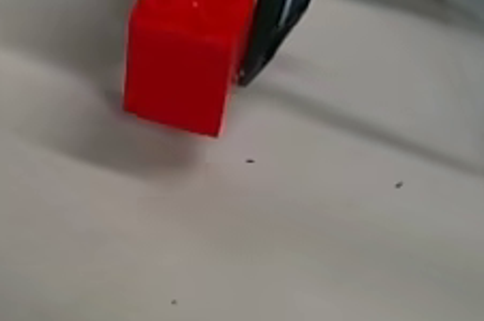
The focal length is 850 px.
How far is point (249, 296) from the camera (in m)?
0.222
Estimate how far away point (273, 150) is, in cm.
27.4
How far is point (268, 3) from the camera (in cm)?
27.8
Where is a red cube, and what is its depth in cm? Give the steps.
Position in the image: (191, 43)
Edge pixels: (127, 30), (239, 61)
Apparent size = √((239 − 127)² + (61 − 30)²) = 116 px
Actual size ≈ 3.4 cm
Depth = focal length × actual size / apparent size = 850 × 3.4 / 116 = 24.9 cm
